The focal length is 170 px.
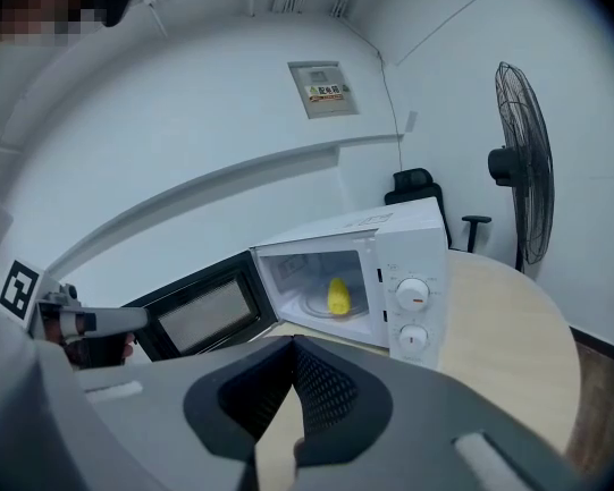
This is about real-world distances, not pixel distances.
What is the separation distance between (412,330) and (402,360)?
0.08 m

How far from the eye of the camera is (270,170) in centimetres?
121.0

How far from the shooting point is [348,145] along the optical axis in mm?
1234

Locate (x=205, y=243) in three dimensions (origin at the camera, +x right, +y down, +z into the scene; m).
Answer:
(-0.745, -0.023, 1.151)

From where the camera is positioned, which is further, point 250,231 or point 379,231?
point 250,231

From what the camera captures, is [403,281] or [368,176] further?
[368,176]

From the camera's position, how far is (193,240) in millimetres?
1124

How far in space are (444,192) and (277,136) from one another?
4.388 feet

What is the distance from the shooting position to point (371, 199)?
134.5cm

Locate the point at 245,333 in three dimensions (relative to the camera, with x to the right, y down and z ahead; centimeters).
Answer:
(-17.0, 24.8, 42.7)

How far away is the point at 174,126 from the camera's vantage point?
860mm

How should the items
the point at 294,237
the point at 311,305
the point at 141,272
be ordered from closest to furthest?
the point at 294,237 < the point at 311,305 < the point at 141,272

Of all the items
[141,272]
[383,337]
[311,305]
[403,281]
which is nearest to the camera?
[403,281]

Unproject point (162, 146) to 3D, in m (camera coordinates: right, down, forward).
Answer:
(-0.966, -0.692, 0.862)

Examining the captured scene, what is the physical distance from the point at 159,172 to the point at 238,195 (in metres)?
0.58

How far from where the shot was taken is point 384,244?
0.21m

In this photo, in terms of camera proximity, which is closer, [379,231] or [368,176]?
[379,231]

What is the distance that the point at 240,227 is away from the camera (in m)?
1.21

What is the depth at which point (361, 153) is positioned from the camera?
4.160 feet

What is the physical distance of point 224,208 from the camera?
115.8 cm

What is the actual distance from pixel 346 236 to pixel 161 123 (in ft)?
4.85

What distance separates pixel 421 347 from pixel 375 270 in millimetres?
138

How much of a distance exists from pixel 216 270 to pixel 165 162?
3.539ft
